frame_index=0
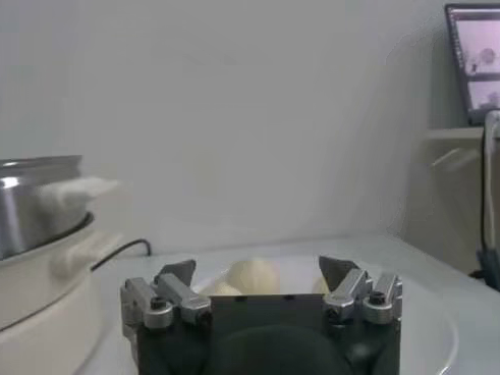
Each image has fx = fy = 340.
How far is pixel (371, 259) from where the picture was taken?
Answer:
approximately 24.3 inches
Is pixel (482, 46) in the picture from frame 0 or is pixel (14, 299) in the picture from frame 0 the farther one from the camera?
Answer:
pixel (482, 46) in the picture from frame 0
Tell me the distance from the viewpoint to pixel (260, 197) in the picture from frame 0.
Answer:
approximately 28.2 inches
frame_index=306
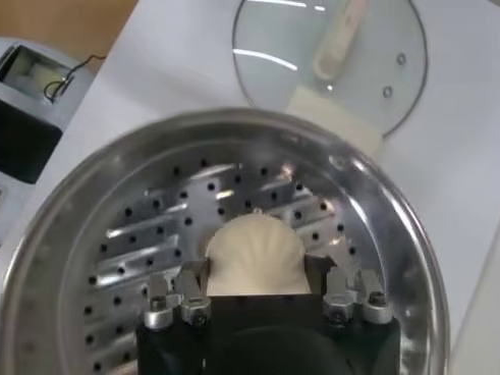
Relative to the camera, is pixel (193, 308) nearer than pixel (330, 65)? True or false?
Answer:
true
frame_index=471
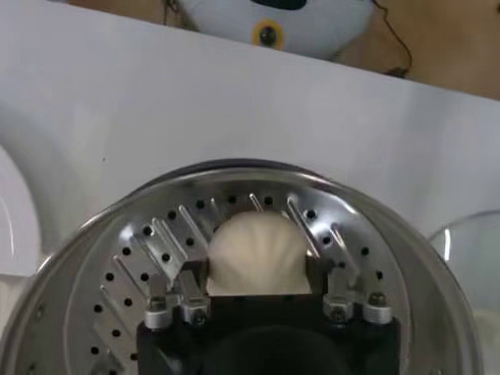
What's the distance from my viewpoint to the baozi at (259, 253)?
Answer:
approximately 9.0 inches
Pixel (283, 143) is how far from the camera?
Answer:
approximately 15.8 inches
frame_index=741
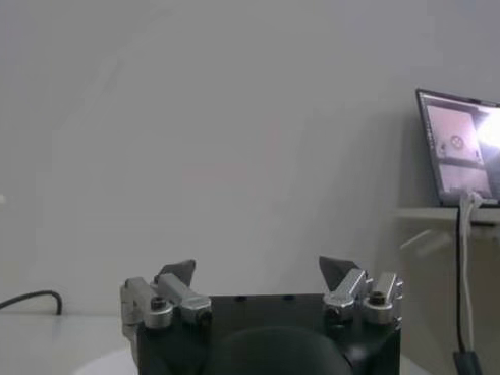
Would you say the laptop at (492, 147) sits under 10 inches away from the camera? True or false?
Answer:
false
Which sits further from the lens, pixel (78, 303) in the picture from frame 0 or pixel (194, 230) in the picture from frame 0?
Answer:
pixel (194, 230) in the picture from frame 0
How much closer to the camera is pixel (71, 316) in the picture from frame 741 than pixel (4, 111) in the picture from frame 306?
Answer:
9.8 inches
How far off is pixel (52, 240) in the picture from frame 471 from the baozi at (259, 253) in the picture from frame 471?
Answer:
approximately 11.7 inches
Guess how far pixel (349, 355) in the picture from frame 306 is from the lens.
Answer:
approximately 5.2 inches
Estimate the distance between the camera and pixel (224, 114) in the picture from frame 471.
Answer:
approximately 15.5 inches
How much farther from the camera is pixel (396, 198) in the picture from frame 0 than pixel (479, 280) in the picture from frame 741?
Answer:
4.5 inches
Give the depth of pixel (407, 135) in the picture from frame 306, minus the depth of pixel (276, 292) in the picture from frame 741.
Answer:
-6.0 inches
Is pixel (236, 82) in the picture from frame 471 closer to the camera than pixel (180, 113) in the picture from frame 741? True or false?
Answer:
true
